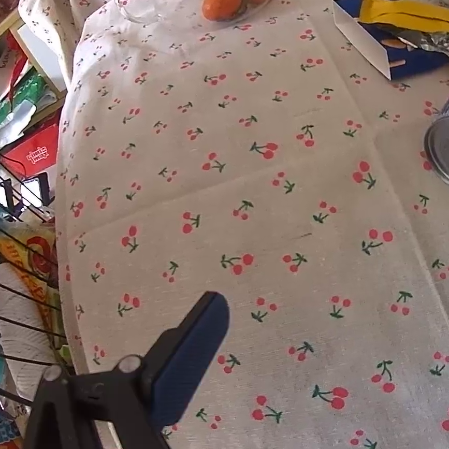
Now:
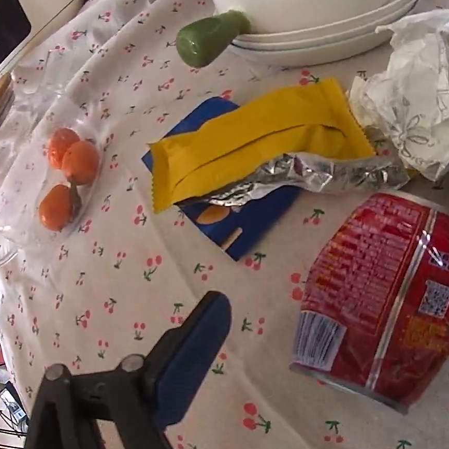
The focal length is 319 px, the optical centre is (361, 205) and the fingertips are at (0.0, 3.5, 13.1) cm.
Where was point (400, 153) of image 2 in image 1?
out of view
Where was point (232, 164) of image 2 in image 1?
[422, 22]
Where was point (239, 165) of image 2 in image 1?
[426, 25]
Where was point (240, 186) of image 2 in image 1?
[420, 37]
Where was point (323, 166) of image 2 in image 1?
out of view
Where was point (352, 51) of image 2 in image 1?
out of view
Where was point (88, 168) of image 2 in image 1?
out of view
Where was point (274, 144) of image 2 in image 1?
[448, 27]
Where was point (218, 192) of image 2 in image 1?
[406, 32]
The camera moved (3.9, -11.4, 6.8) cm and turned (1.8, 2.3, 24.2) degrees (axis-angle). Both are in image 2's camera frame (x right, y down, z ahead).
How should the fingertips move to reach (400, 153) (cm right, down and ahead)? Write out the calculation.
Same point in image 1: out of view, so can't triangulate
Depth ≈ 14.2 cm
Right of the camera = (x - centre x) × depth / focal length = (400 - 361) × 14.2 / 319 = 1.7 cm
Down from the camera = (y - centre y) × depth / focal length = (153 - 205) × 14.2 / 319 = -2.3 cm
Offset = (right, down, depth) - fingertips = (1.7, -2.3, 14.2) - (0.0, 3.5, 13.1) = (1.7, -5.8, 1.1) cm
Between the fingers? no
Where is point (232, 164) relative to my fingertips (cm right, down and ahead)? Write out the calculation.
Same point in image 1: (422, 22)
Lens distortion: too large to triangulate
Depth ≈ 14.2 cm
Right of the camera ≈ -6.1 cm
Down from the camera ≈ -2.0 cm
Offset = (right, down, depth) - fingertips = (-6.1, -2.0, 14.2) - (0.0, 3.5, 13.1) = (-6.1, -5.5, 1.1) cm
Between the fingers? no
